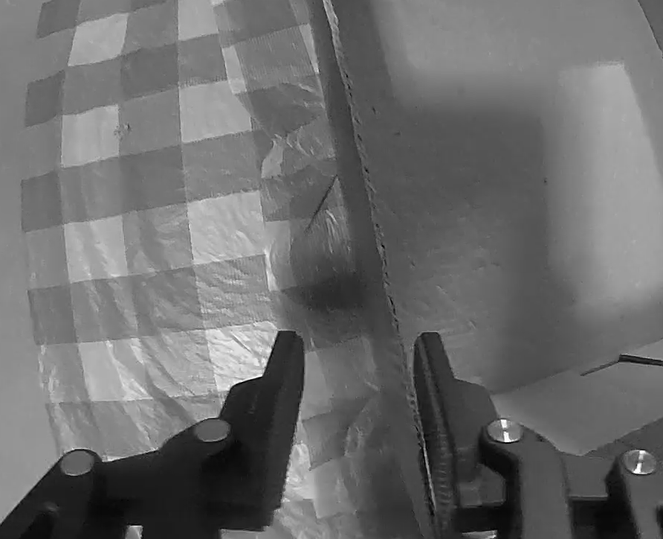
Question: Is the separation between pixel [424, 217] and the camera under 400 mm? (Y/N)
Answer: Y.

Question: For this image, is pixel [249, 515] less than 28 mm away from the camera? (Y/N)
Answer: N.

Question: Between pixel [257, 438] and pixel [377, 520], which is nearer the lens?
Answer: Pixel [257, 438] is nearer.

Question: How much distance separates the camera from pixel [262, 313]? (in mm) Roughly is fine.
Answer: About 203 mm from the camera.

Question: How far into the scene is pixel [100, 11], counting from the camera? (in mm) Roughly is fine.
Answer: Depth: 211 mm.

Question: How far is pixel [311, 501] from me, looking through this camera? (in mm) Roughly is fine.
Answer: Depth: 198 mm.

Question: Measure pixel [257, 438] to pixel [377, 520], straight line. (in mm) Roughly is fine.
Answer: That's roughly 151 mm.

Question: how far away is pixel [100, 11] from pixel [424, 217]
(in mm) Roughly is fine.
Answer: Just about 219 mm.

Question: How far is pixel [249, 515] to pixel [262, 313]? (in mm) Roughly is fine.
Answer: 137 mm or so.

